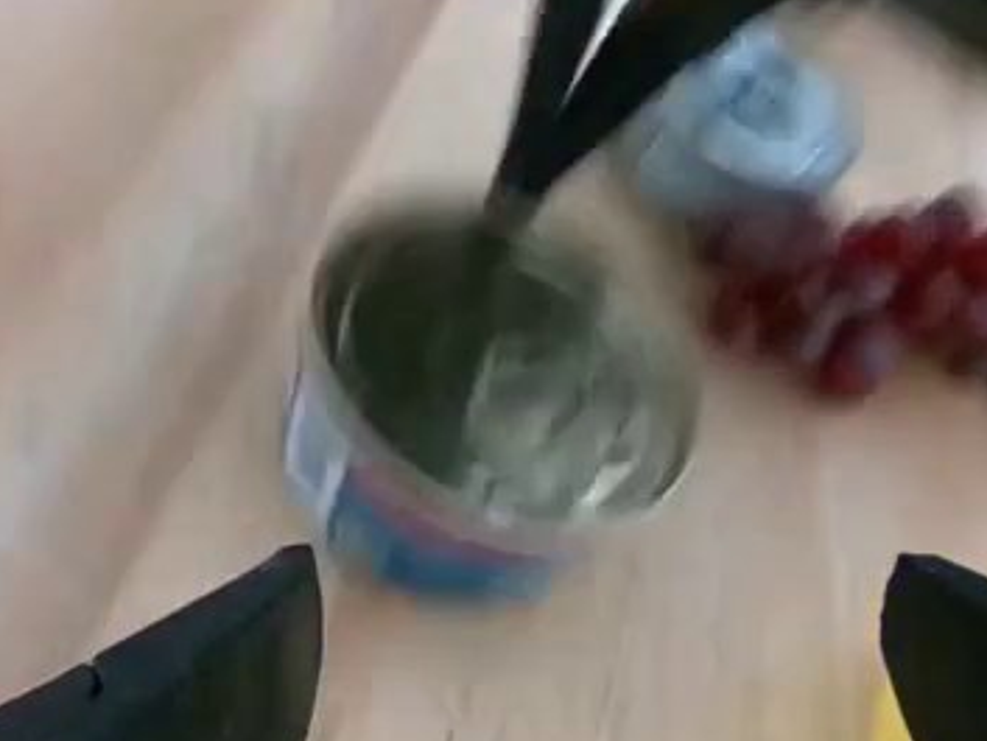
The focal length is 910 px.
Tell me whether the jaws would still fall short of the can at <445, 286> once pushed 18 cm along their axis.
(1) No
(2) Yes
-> (1)
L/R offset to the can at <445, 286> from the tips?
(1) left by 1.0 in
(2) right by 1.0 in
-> (1)
